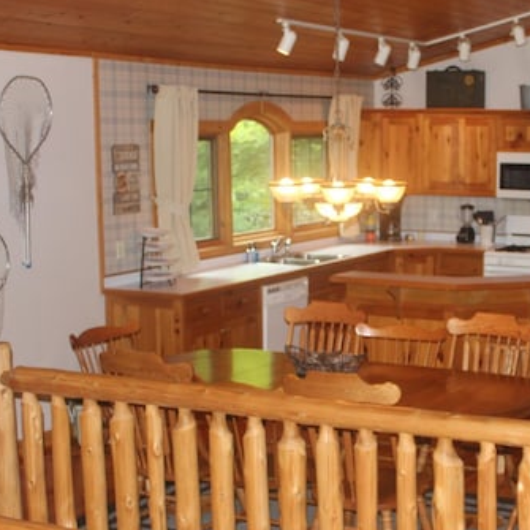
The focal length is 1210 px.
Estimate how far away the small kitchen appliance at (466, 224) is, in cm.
1101.6
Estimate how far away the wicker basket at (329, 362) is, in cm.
530.9
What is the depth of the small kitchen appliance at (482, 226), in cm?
1089.8
